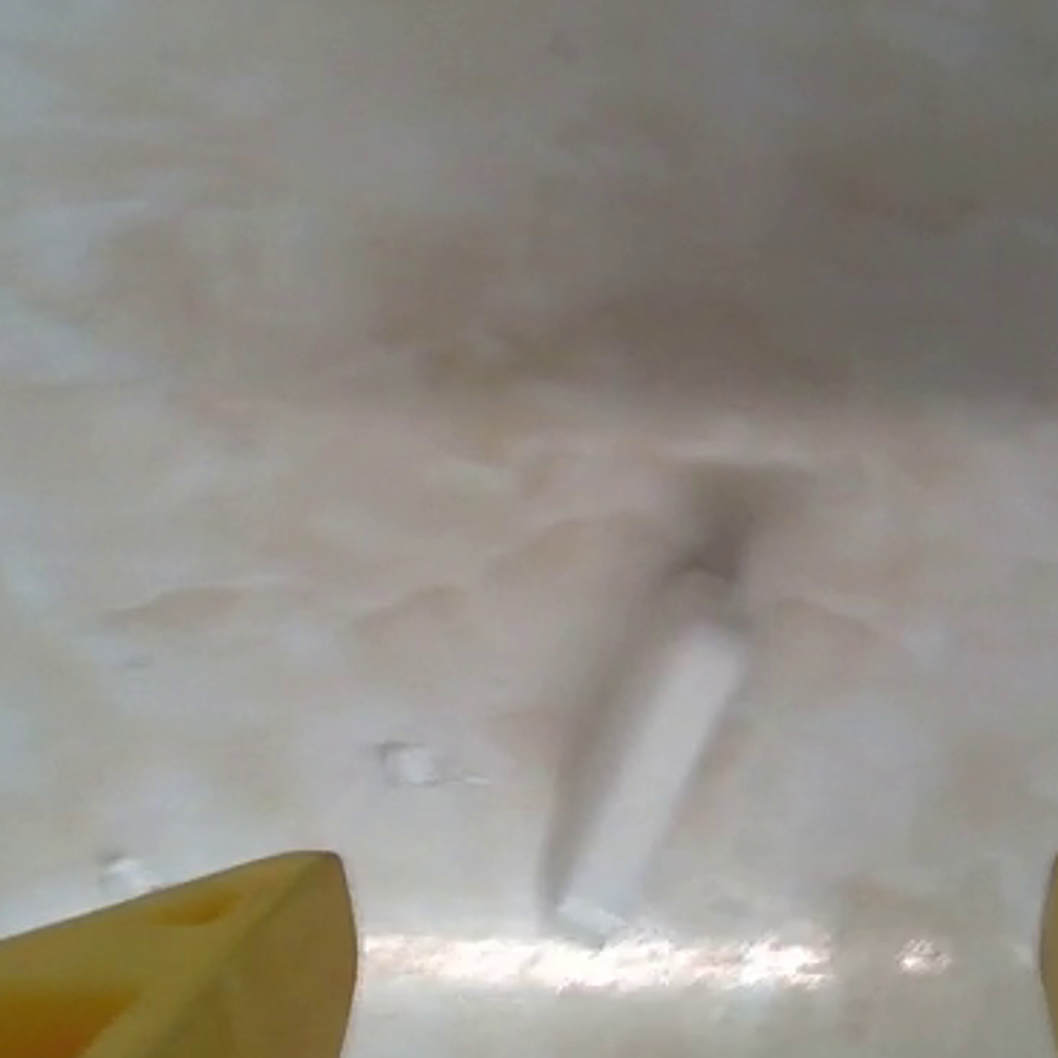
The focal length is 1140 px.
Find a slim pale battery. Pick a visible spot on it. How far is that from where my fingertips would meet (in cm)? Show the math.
Where the fingertips would meet: pixel (700, 907), depth ≈ 9.3 cm
Slim pale battery: pixel (681, 676), depth ≈ 19.1 cm
Forward = object depth − fingertip depth = 19.1 − 9.3 = 9.8 cm
Right of the fingertips ≈ -0.2 cm
Down from the fingertips ≈ -0.2 cm
Straight-line distance = √(forward² + right² + down²) = √(9.8² + (-0.2)² + (-0.2)²) = 9.8 cm
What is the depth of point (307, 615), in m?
0.189
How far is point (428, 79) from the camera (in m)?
0.183
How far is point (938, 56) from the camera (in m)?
0.184
